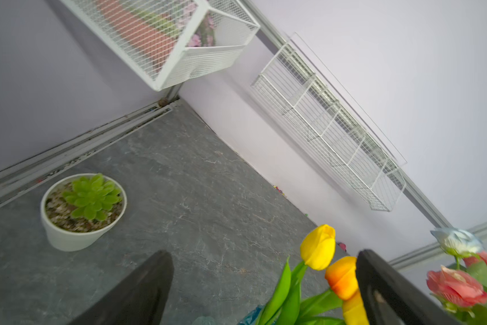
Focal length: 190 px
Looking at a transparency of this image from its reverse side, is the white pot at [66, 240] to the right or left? right
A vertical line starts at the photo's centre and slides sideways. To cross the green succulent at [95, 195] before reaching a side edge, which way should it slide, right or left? left
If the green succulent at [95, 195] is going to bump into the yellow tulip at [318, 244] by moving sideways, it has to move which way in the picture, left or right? right
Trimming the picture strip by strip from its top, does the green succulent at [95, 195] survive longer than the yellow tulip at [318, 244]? no
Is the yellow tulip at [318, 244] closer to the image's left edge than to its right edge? no
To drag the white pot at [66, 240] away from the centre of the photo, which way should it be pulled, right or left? left
